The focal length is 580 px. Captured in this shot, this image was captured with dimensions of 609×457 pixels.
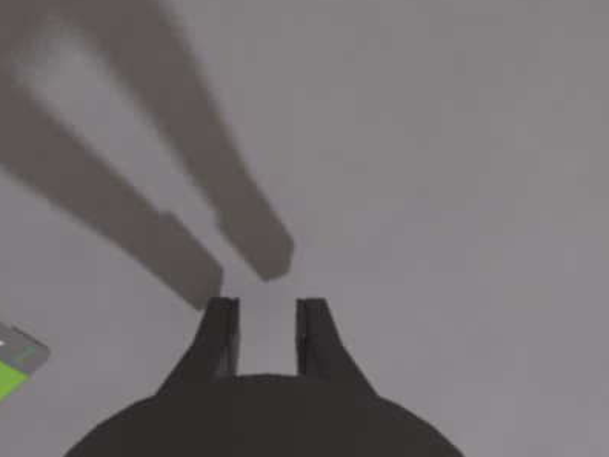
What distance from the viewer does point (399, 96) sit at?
0.146 m

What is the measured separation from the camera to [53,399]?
0.160 meters

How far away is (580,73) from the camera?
0.528 ft

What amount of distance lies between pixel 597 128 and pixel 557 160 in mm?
15

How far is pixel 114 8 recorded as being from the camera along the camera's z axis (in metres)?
0.114

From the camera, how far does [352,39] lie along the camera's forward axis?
0.441 feet

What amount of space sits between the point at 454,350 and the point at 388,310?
1.46 inches

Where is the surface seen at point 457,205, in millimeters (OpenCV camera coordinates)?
(45, -7, 171)

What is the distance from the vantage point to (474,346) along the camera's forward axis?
0.681 ft

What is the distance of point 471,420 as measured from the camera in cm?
23.1

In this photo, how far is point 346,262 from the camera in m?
0.169

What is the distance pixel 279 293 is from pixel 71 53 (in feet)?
0.278

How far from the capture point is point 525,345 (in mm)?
217

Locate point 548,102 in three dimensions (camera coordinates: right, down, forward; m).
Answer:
(0.068, -0.035, 0.162)

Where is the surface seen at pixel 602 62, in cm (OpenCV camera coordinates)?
(8.2, -4.6, 16.1)

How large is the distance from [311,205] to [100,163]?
2.16 inches
